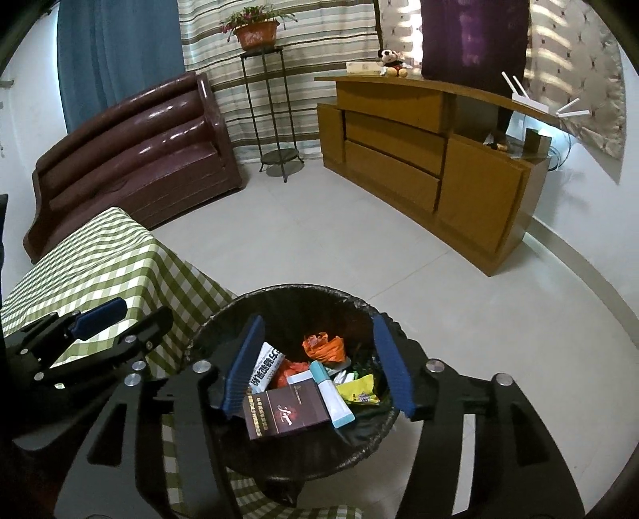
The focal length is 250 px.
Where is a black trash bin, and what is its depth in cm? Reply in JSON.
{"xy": [296, 312], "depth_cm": 30.5}
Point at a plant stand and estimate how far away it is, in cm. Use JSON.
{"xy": [280, 155], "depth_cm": 161.2}
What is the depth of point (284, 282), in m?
0.990
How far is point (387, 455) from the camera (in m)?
0.472
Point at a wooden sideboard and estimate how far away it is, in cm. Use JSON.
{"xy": [407, 139], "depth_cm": 92.9}
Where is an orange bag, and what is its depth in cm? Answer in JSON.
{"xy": [318, 348], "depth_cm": 28.5}
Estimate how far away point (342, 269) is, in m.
0.999
